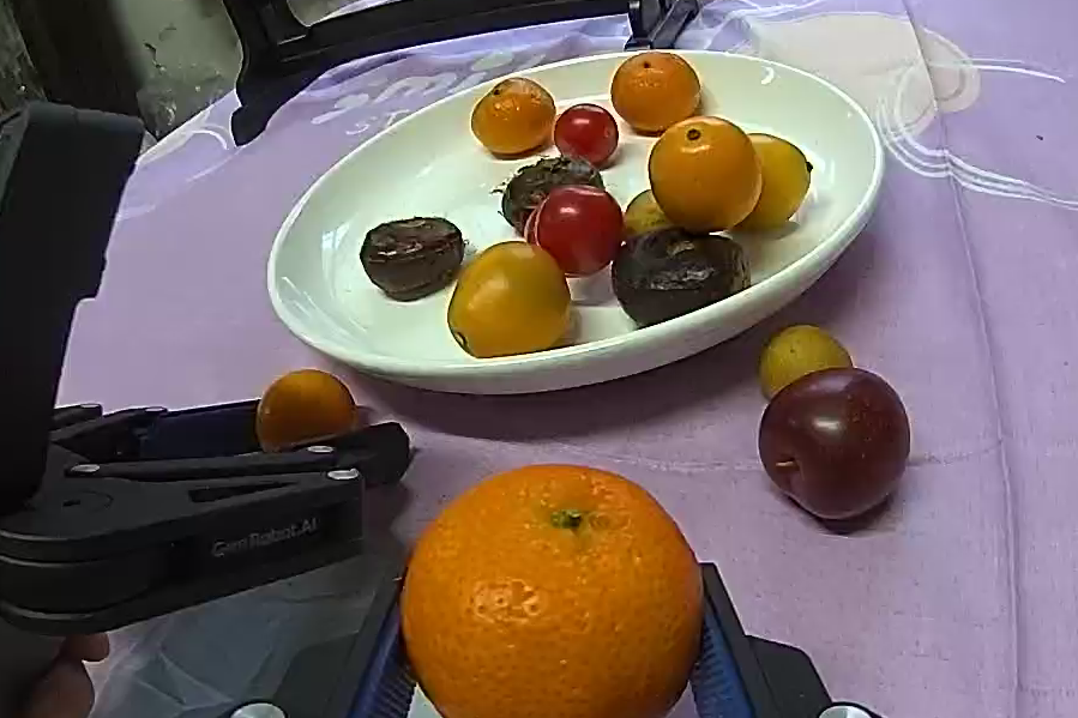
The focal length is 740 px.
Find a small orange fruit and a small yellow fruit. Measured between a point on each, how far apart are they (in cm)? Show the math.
Small orange fruit: at (553, 593), depth: about 9.5 cm
Small yellow fruit: at (800, 350), depth: about 20.3 cm
Offset in the image plane: about 8.1 cm
Depth offset = 20.3 - 9.5 = 10.8 cm
Distance = sqrt(offset in the image plane^2 + depth offset^2) = sqrt(8.1^2 + 10.8^2) = 13.5 cm
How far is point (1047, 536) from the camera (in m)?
0.16
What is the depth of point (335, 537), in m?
0.16
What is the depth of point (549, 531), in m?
0.10
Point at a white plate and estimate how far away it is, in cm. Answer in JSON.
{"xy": [420, 166], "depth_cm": 37.1}
